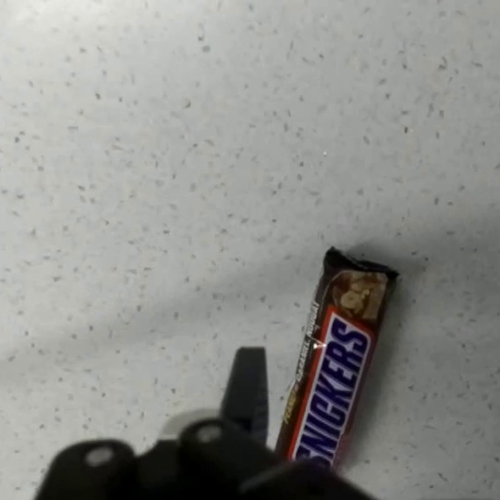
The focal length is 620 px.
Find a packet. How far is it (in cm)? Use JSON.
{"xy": [332, 373], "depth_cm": 27.5}
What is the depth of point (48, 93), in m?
0.25
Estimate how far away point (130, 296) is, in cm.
27.9
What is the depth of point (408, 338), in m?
0.29
